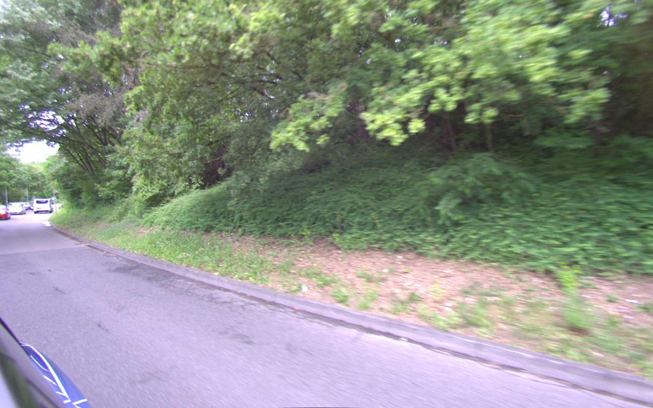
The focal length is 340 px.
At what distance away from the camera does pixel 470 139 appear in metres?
7.47

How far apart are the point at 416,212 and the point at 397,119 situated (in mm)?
2083

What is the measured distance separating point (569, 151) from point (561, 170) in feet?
2.53

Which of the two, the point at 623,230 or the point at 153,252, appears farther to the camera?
the point at 153,252

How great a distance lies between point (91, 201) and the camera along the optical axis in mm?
23099

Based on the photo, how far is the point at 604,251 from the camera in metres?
4.11

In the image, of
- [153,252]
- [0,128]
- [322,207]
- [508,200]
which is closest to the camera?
[508,200]

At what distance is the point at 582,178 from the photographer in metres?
4.79

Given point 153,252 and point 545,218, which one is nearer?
point 545,218

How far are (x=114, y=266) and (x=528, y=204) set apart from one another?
9.26 meters

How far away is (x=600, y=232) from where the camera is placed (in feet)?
14.0

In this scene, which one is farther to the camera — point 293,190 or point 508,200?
point 293,190

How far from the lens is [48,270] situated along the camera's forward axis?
8.29 m

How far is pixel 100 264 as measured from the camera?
8.94m

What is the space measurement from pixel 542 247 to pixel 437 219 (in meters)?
1.57

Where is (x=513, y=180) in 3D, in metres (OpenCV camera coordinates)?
(3.14, -0.35, 5.55)

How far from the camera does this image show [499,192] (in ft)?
17.7

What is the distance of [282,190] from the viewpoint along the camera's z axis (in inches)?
359

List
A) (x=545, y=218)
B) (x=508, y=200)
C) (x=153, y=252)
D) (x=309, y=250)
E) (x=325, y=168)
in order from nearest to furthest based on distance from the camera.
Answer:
(x=545, y=218) < (x=508, y=200) < (x=309, y=250) < (x=153, y=252) < (x=325, y=168)

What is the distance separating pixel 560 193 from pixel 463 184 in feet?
4.36

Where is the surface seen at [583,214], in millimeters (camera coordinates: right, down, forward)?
(3520, 146, 4564)

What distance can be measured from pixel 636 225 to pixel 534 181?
127 centimetres

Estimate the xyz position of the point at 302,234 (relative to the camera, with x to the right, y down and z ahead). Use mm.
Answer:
(-411, 682, 7501)
